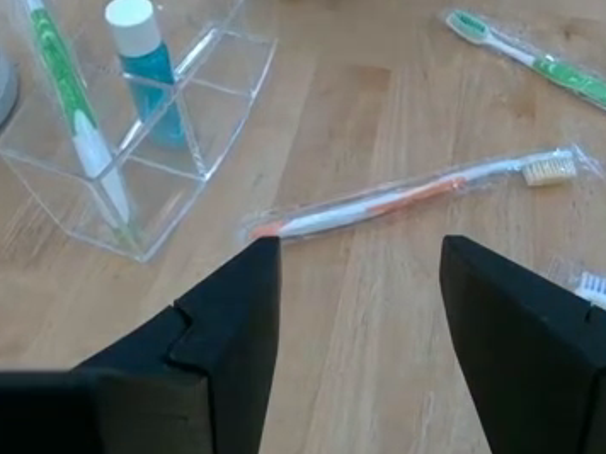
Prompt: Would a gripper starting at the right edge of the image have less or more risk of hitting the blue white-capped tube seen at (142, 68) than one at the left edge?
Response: less

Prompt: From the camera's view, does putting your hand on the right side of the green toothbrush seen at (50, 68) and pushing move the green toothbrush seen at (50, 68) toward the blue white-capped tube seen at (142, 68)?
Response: no

